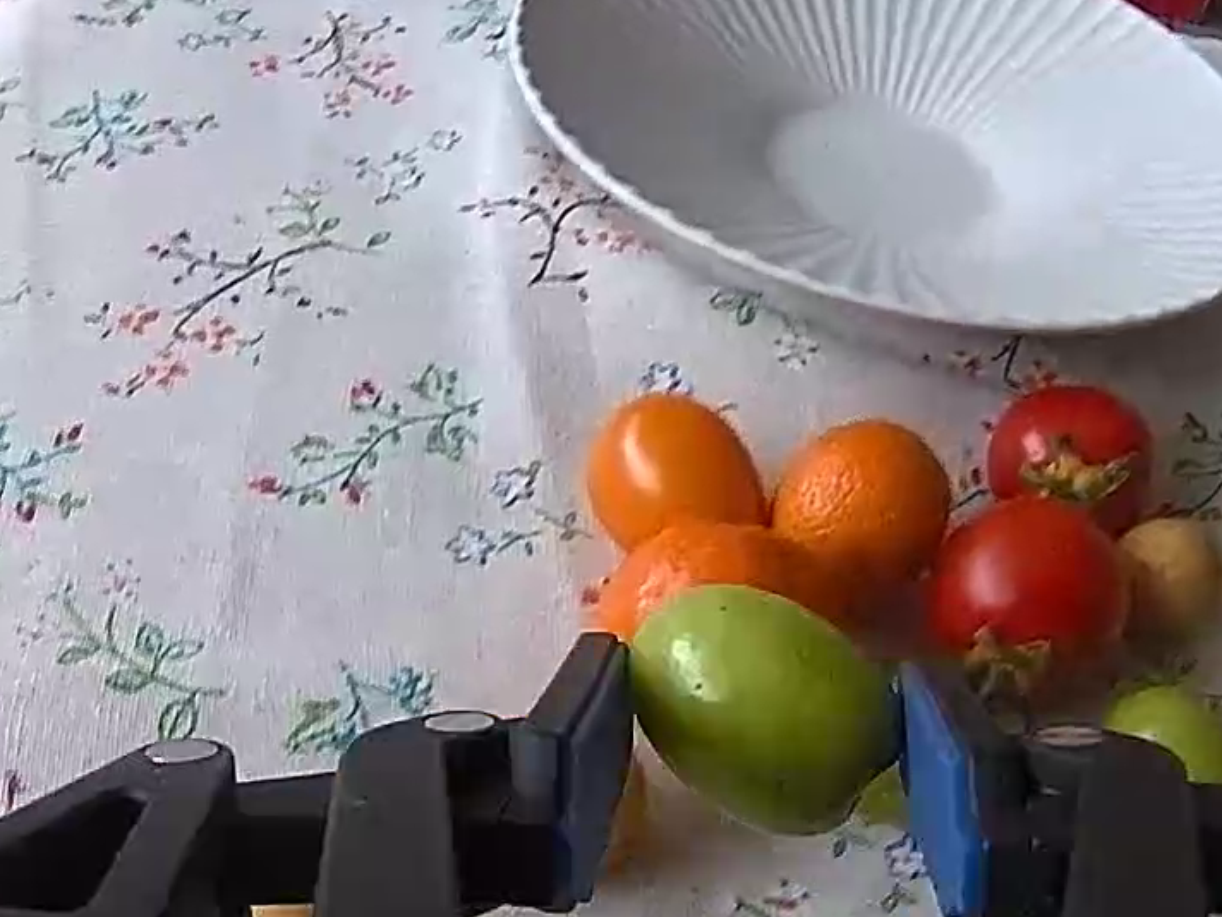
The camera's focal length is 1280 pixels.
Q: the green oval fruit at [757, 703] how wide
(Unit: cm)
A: Roughly 3.2 cm.
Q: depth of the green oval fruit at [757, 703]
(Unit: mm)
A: 139 mm or so.
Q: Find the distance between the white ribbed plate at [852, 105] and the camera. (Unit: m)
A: That's 0.371 m.
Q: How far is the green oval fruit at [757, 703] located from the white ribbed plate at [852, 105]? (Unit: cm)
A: Roughly 26.1 cm.
